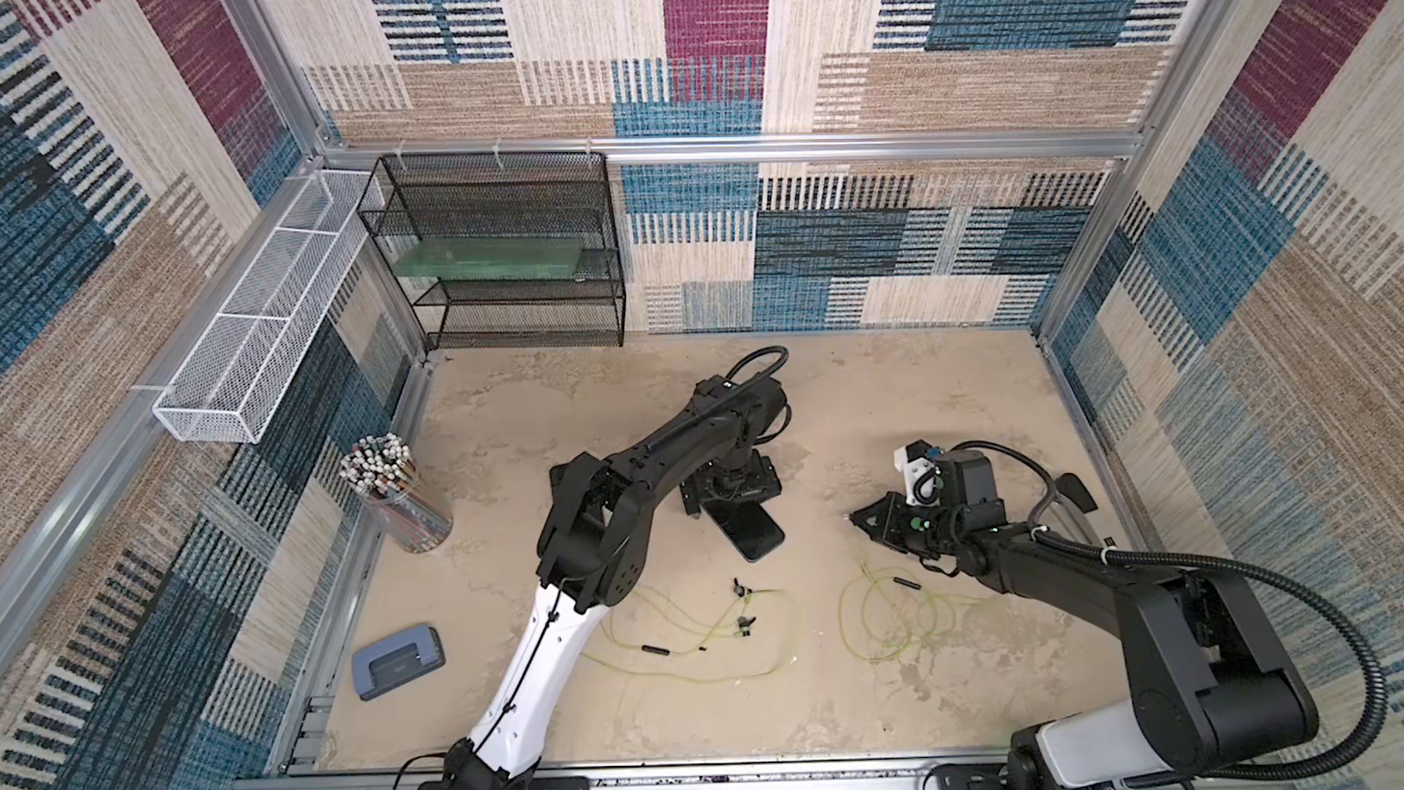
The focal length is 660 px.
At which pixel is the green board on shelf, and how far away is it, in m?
(442, 257), 0.996 m
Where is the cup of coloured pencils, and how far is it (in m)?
(416, 517), 0.912 m
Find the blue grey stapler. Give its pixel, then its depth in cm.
(412, 651), 84.8 cm
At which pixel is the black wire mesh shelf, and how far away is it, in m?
(506, 247), 1.102 m
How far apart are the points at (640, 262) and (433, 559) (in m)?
0.584
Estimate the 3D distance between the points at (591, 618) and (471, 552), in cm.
40.9
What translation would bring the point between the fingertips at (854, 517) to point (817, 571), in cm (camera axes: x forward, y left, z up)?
-0.6, 5.4, -7.5
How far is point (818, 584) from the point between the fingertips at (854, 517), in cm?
10.7
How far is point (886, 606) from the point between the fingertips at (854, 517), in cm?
12.7
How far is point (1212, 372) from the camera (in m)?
0.869
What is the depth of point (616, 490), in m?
0.645
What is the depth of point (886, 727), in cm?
80.7
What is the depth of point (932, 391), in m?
1.153
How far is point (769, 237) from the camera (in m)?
1.115
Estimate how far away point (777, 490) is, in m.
0.939
